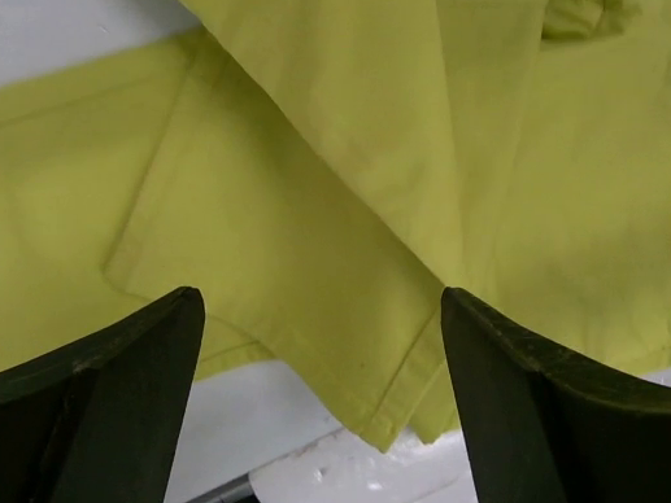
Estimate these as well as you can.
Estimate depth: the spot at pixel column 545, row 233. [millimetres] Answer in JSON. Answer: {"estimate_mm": 336}
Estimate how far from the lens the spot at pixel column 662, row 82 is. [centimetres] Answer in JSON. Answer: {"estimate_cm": 32.2}
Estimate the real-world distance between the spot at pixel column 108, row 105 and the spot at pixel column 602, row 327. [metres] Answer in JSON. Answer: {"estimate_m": 0.365}
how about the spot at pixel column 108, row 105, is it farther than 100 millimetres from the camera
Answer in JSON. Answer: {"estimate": true}
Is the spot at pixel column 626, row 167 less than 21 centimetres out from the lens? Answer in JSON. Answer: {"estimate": false}
